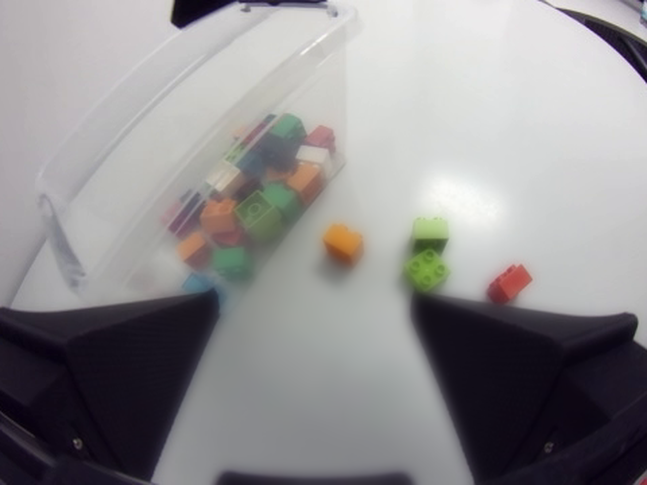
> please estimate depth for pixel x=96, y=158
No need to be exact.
23 cm
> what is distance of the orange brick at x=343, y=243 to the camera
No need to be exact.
27 cm
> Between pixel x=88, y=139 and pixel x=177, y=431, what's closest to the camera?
pixel x=88, y=139
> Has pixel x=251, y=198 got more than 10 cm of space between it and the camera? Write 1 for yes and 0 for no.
1
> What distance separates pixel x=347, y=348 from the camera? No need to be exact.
26 cm
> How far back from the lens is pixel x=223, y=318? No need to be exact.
29 cm
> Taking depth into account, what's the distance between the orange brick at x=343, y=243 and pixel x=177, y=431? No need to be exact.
26 cm
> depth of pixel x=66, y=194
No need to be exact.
21 cm
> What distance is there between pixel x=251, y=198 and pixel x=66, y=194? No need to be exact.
19 cm
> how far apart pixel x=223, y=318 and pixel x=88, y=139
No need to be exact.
22 cm
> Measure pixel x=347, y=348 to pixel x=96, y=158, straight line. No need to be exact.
30 cm
